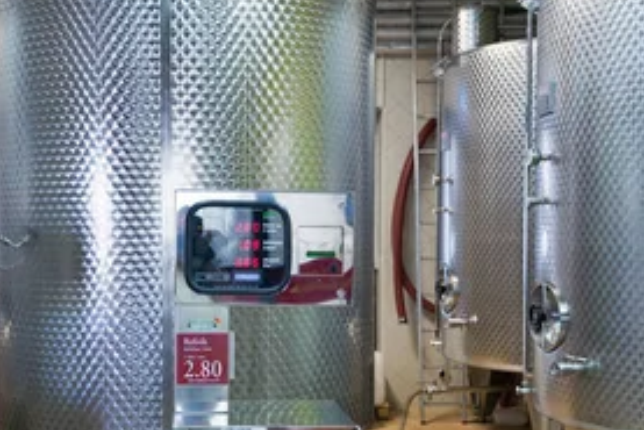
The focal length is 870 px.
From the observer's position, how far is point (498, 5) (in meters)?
6.04

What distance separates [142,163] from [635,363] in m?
1.70

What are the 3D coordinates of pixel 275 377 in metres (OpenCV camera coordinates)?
(-0.14, 0.50, 2.68)

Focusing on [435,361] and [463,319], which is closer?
[463,319]

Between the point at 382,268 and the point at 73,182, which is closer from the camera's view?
the point at 73,182

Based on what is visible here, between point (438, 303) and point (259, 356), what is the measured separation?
115 inches

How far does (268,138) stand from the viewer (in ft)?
8.80

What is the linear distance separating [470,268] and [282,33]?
2722 millimetres

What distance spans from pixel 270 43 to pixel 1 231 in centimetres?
108

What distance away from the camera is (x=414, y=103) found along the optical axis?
6.01 meters

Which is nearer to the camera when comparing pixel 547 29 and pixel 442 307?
pixel 547 29

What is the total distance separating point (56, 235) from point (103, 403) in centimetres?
54

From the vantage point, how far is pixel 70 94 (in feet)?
8.64

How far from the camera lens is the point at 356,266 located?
2.81m

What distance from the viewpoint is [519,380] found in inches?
222

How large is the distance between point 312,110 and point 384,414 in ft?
12.3

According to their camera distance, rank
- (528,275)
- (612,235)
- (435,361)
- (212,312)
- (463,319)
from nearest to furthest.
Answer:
(212,312), (612,235), (528,275), (463,319), (435,361)

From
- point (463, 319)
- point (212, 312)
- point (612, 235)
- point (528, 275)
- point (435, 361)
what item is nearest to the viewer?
point (212, 312)

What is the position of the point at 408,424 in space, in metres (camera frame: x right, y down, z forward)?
(0.57, 1.39, 5.81)

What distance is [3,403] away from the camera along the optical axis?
2.86m

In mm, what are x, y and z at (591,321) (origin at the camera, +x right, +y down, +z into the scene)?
(911, 368, 3054)

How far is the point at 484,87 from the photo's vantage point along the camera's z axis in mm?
5026

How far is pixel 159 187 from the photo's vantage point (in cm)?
260
